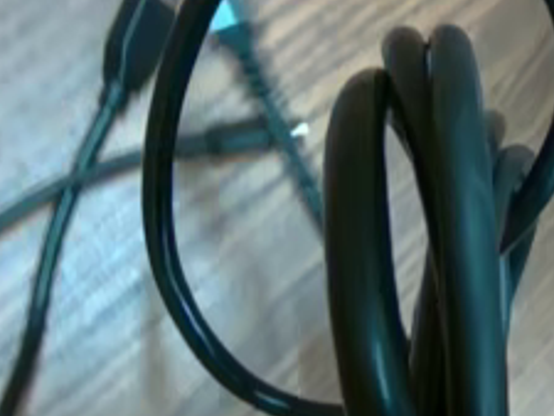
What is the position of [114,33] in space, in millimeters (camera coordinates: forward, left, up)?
(262, 47, 54)

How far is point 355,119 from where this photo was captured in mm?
80

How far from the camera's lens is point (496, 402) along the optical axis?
7.0 centimetres

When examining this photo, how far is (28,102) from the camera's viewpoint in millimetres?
253

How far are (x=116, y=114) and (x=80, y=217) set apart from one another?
0.03 metres

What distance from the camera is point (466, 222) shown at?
2.86 inches

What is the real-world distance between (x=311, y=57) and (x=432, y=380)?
204mm

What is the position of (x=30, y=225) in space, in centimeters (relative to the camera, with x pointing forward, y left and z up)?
(24.6, 6.7, -0.5)

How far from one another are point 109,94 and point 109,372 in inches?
3.24

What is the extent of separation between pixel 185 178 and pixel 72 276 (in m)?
0.04

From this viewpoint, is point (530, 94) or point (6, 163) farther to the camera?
point (530, 94)

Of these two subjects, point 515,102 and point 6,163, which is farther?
point 515,102

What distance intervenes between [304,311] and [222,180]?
4.7 centimetres

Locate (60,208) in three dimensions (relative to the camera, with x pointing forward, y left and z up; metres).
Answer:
(0.248, 0.059, 0.000)

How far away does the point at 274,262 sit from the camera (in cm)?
25.3

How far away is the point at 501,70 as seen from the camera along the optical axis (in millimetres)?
280

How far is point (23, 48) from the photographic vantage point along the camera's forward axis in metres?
0.26

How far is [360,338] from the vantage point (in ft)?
0.23

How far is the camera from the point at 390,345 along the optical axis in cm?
6.9

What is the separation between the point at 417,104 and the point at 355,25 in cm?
20.1
